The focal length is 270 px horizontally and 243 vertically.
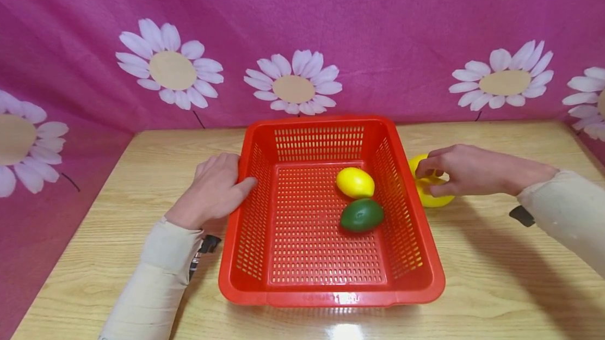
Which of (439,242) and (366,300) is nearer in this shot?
(366,300)

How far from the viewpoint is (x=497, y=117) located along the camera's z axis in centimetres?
61.6

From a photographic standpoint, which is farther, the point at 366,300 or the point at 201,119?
the point at 201,119

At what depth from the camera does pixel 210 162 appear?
0.44 meters

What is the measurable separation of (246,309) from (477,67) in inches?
23.39

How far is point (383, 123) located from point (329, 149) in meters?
0.12

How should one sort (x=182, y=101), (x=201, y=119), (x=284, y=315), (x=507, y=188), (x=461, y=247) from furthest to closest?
(x=201, y=119), (x=182, y=101), (x=461, y=247), (x=284, y=315), (x=507, y=188)

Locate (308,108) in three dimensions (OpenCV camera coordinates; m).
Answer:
(0.011, -0.143, 0.579)

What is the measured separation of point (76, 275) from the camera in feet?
1.42

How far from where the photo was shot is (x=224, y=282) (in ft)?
1.04

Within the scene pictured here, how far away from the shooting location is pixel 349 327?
0.37 meters

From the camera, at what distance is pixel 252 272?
386 millimetres

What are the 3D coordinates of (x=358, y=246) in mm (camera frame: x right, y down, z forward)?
(92, 141, 447)

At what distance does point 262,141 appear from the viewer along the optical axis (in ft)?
1.64

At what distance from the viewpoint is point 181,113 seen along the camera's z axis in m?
0.61

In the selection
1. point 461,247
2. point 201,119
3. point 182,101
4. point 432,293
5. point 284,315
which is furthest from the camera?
point 201,119

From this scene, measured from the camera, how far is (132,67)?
48.5 cm

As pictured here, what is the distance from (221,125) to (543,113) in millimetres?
701

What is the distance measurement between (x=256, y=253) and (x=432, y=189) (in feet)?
0.95

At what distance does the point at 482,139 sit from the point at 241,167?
1.695 ft

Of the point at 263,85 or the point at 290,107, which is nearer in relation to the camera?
the point at 263,85

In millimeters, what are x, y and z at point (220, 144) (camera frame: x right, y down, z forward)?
(-192, -66, 631)

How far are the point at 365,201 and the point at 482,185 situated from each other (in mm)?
162
